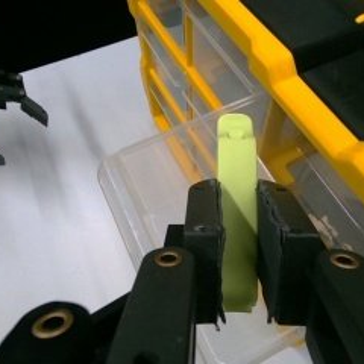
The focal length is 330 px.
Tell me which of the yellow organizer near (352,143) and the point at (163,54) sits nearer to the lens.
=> The yellow organizer near (352,143) is nearer the lens.
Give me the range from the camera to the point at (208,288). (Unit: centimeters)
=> The depth is 7.2 centimeters.
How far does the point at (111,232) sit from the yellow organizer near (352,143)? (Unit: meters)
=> About 0.375 meters, straight-line.
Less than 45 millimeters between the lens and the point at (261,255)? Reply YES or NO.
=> NO
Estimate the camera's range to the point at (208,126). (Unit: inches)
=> 7.2 inches, roughly.
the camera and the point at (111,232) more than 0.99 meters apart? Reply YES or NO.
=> NO
